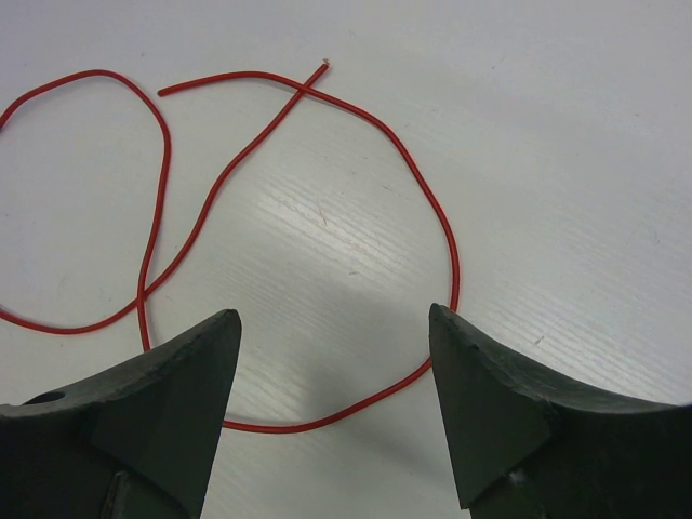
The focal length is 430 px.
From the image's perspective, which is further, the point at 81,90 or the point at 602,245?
the point at 81,90

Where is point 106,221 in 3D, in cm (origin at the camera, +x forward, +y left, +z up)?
(23.0, 13.1, 2.2)

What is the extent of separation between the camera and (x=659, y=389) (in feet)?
0.585

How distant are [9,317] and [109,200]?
8.4 cm

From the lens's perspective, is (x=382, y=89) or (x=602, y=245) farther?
(x=382, y=89)

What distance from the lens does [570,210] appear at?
0.636 feet

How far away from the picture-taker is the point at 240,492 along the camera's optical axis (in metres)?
0.199

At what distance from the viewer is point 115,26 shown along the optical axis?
247mm

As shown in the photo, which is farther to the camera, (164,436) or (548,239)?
(548,239)

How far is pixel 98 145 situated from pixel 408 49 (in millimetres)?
177

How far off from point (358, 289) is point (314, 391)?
5.2 cm

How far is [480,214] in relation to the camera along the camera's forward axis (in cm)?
20.0

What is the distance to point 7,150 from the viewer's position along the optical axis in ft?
0.810

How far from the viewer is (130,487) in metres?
0.074

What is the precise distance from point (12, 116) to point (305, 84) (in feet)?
0.587

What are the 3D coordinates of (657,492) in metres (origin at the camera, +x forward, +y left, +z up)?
(0.044, -0.033, -0.024)

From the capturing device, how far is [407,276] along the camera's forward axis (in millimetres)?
201

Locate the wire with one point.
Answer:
[449,233]
